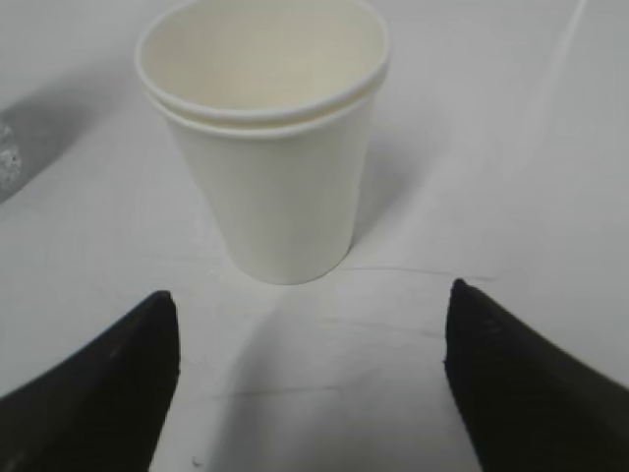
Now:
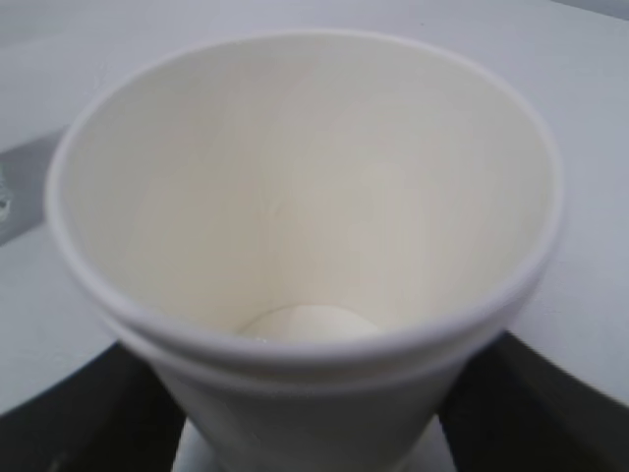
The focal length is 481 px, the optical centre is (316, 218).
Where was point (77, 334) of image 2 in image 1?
[119, 226]
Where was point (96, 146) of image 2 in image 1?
[154, 62]
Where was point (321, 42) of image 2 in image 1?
out of view
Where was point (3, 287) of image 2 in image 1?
[46, 211]
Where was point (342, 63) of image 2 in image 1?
out of view
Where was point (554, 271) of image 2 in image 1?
[434, 125]
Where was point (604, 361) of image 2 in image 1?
[468, 168]
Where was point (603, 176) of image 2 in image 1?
[461, 58]
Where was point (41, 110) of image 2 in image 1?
[7, 84]
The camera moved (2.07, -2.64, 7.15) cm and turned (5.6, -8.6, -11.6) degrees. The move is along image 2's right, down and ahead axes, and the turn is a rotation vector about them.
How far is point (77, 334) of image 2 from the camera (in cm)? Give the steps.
Same point in image 1: (119, 226)
Lens distortion: small
With the camera's turn undone = (119, 226) rotated by (-5.6, 8.6, 11.6) degrees = (196, 240)
Shift in x = 196 − 77 = 119 px
Pixels from centre = 196 − 316 = -120 px
Depth = (focal length × move right − pixels from centre × move ahead) / shift = (481 × 2.07 − (-120) × 7.15) / 119 = (995.67 − (-858)) / 119 = 1853.67 / 119 = 15.6 cm
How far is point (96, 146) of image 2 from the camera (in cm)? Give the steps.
Same point in image 1: (154, 62)
Lens distortion: small
With the camera's turn undone = (154, 62) rotated by (-5.6, 8.6, 11.6) degrees = (262, 96)
Shift in x = 262 − 96 = 166 px
Pixels from centre = 262 − 316 = -54 px
Depth = (focal length × move right − pixels from centre × move ahead) / shift = (481 × 2.07 − (-54) × 7.15) / 166 = (995.67 − (-386.1)) / 166 = 1381.77 / 166 = 8.3 cm
